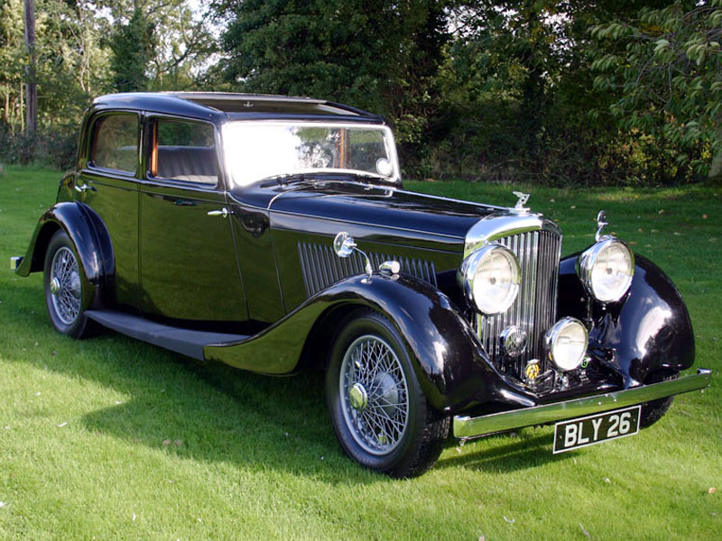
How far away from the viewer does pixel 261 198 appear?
176 inches

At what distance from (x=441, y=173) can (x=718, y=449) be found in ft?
50.0

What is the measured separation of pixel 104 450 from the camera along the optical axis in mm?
3734

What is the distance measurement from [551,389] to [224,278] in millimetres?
2190

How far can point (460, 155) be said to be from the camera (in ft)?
62.3

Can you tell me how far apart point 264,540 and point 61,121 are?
27.2 metres

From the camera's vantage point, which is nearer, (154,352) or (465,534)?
(465,534)

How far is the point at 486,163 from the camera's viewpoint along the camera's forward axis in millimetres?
18375

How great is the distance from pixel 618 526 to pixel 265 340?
6.41ft

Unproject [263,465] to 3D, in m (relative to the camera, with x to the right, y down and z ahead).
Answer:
(-0.47, 0.95, 3.61)

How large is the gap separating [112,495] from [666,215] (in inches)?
440

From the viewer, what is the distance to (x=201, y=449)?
3803 millimetres

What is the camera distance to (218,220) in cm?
464

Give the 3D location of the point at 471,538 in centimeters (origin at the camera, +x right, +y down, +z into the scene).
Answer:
(45, 109, 301)

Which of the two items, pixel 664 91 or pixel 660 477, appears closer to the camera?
pixel 660 477

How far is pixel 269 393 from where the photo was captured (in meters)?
4.70

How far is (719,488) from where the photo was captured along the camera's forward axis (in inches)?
138

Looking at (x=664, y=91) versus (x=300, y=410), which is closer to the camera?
(x=300, y=410)

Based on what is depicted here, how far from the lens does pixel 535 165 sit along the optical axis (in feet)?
57.9

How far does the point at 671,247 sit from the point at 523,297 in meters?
6.54

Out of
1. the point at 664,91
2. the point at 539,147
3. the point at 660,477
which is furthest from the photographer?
the point at 539,147

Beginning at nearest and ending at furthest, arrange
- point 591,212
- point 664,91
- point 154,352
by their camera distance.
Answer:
point 154,352
point 664,91
point 591,212

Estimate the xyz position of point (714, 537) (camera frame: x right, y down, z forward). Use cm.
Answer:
(147, 112, 309)
